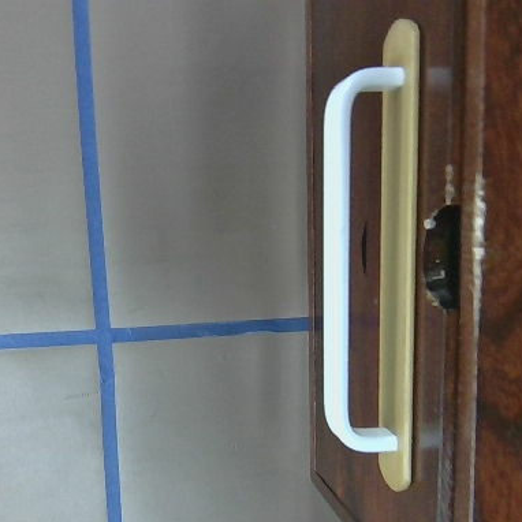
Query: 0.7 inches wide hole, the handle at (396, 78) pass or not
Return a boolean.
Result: false
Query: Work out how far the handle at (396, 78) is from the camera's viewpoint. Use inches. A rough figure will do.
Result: 10
